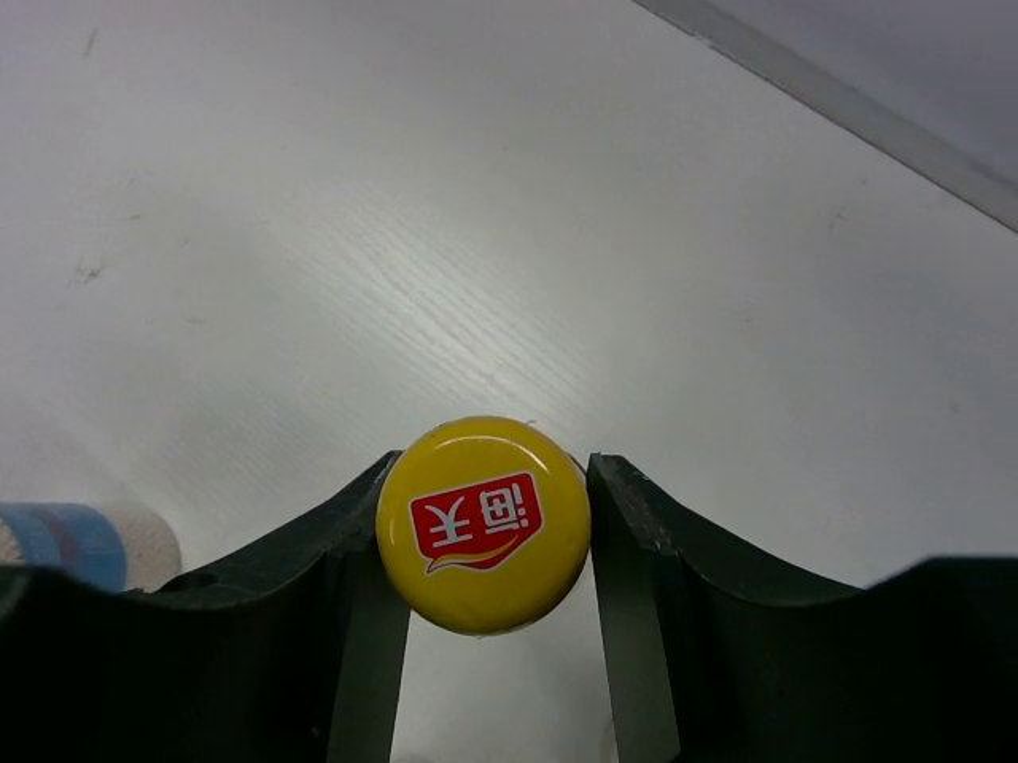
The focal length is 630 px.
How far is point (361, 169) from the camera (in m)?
0.31
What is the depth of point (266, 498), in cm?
28.4
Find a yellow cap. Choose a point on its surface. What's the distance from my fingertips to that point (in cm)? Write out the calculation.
Where the fingertips would meet: at (503, 466), depth ≈ 14.9 cm
Yellow cap: at (482, 525), depth ≈ 9.6 cm
Ahead = object depth − fingertip depth = 9.6 − 14.9 = -5.3 cm
Right of the fingertips ≈ -0.3 cm
Down from the fingertips ≈ 0.2 cm
Total distance = √(ahead² + right² + down²) = √((-5.3)² + (-0.3)² + 0.2²) = 5.3 cm
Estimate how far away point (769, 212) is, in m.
0.30
